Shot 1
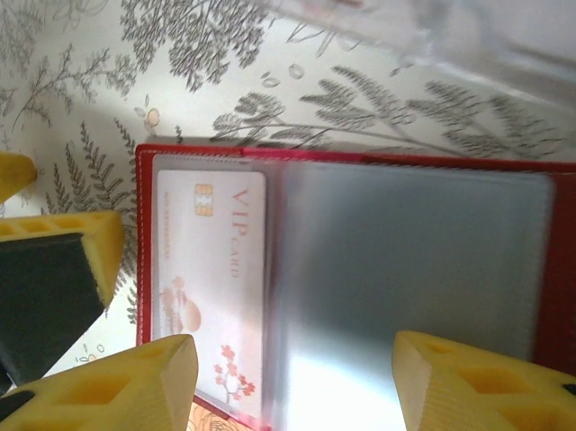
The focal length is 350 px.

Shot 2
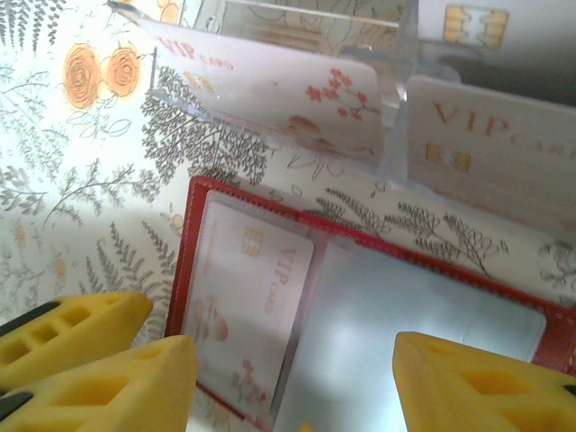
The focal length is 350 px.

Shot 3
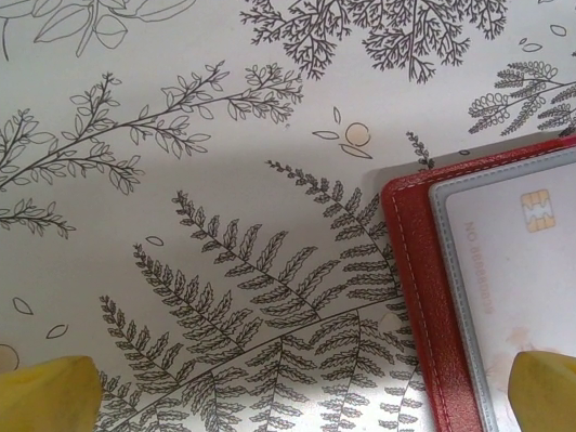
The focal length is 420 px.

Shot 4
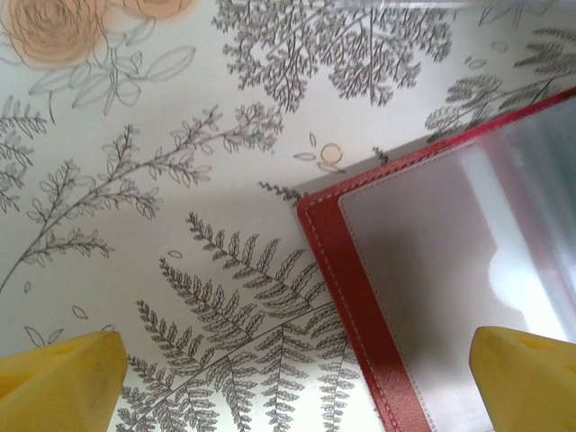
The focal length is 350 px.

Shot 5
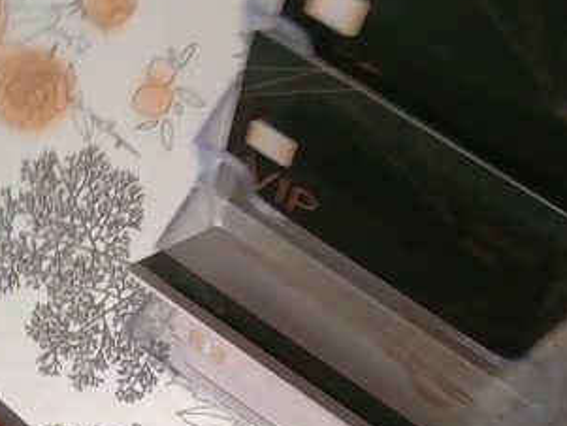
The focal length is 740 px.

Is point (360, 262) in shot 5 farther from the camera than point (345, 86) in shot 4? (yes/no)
Yes.
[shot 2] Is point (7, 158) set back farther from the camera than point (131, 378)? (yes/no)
Yes.
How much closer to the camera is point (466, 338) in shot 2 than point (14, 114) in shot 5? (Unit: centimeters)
13.0 centimeters.
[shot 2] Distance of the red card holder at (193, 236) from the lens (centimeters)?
Approximately 17.6 centimeters.
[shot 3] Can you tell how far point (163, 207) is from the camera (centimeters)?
Approximately 12.5 centimeters.
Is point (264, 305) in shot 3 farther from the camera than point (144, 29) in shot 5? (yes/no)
No.
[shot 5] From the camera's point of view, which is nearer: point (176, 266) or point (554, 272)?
Point (554, 272).
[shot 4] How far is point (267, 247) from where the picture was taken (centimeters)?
Approximately 12.9 centimeters.
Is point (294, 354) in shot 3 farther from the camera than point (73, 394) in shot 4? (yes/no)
Yes.
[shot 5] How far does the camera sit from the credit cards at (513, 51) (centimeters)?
Approximately 13.8 centimeters.
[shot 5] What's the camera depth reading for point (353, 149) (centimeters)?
Approximately 15.6 centimeters.
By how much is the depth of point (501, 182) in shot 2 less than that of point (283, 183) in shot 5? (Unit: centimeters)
8.4 centimeters.
